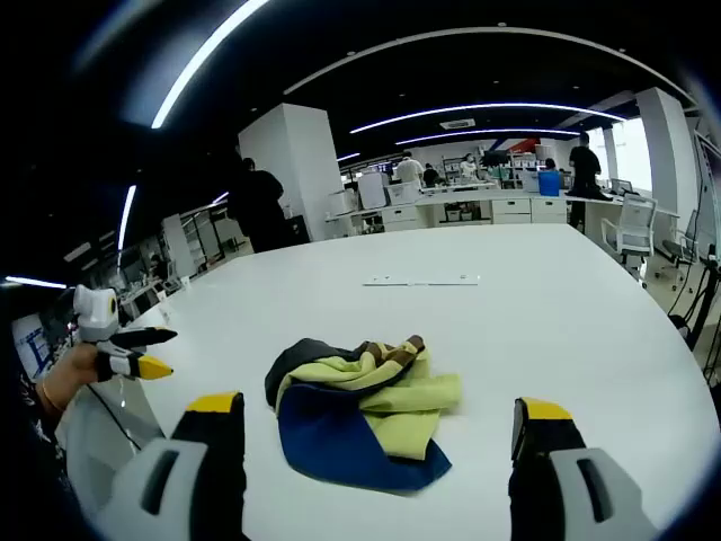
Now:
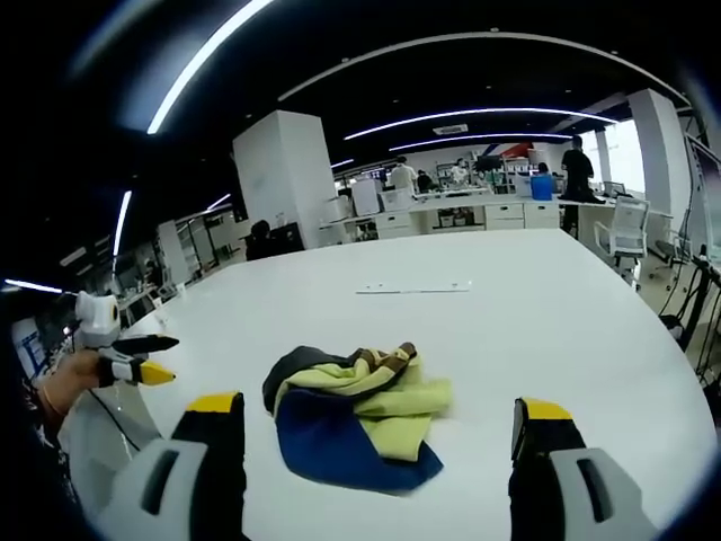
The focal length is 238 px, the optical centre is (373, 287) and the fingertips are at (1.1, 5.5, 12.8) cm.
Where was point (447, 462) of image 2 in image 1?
[455, 461]
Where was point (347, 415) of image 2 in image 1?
[352, 411]
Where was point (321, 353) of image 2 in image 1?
[325, 346]
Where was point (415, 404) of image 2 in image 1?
[422, 399]
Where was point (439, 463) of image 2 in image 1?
[447, 462]
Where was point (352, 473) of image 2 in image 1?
[356, 472]
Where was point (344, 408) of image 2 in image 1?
[349, 404]
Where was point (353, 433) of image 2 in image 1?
[358, 429]
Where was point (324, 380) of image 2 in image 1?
[328, 374]
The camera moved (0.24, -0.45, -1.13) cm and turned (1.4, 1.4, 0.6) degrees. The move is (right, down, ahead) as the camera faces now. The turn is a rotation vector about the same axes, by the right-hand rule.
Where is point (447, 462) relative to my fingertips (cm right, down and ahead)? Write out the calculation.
Match in image 1: (455, 461)
Lens distortion: too large to triangulate
Depth by eye ≈ 18.5 cm
Right of the camera ≈ 7.6 cm
Down from the camera ≈ 17.8 cm
From the fingertips = (right, down, depth) - fingertips = (7.6, 17.8, 18.5) - (1.1, 5.5, 12.8) = (6.5, 12.3, 5.7) cm
Is that point where the fingertips would close? no
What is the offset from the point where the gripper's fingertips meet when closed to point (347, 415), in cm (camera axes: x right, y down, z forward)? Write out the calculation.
Match in image 1: (352, 411)
Lens distortion: too large to triangulate
Depth by eye ≈ 25.2 cm
Right of the camera ≈ -3.0 cm
Down from the camera ≈ 15.2 cm
From the fingertips = (right, down, depth) - fingertips = (-3.0, 15.2, 25.2) - (1.1, 5.5, 12.8) = (-4.1, 9.7, 12.4) cm
Is that point where the fingertips would close? no
